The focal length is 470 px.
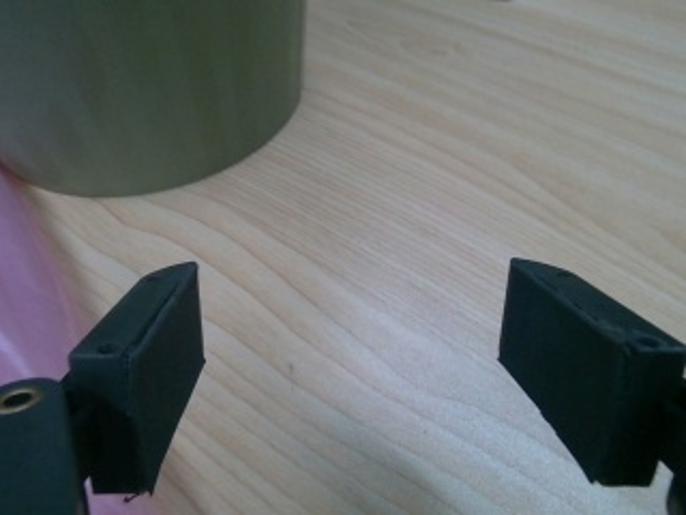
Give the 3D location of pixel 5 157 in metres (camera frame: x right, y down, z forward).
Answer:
(-0.141, -0.042, 0.185)

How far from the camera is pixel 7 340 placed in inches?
6.04

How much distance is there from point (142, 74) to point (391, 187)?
0.344 ft

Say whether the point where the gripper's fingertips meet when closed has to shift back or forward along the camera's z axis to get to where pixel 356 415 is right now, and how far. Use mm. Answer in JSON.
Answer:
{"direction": "forward", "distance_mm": 30}

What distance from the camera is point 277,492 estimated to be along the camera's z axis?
12.9cm

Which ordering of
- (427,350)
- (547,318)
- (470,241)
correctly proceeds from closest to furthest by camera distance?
(547,318) < (427,350) < (470,241)

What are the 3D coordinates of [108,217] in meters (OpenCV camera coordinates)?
(-0.097, -0.016, 0.187)

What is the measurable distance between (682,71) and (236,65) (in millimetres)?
235

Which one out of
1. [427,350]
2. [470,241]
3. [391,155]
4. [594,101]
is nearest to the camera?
[427,350]

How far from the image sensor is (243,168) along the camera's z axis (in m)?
0.205

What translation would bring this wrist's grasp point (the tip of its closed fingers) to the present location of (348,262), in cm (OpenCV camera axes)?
(0.0, -0.5, 6.4)

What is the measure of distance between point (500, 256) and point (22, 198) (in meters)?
0.200

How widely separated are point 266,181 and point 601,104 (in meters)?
0.170

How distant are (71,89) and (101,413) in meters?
0.129

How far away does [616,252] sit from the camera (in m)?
0.183

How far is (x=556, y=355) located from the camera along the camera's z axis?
8.0 cm

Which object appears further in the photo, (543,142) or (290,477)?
(543,142)

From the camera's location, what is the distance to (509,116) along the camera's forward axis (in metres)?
0.230

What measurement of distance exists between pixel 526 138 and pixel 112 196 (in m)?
0.187

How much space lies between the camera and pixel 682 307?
0.169 m

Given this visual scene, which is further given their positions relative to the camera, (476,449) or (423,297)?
(423,297)

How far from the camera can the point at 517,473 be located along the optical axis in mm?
135

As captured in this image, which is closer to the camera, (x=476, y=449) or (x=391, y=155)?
(x=476, y=449)

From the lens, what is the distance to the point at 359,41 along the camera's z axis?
0.270m

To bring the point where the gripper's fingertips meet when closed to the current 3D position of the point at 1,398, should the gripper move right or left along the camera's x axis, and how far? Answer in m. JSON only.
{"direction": "left", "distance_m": 0.046}

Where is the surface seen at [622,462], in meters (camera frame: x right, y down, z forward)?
(0.041, 0.030, 0.070)

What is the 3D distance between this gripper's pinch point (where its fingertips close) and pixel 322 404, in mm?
51
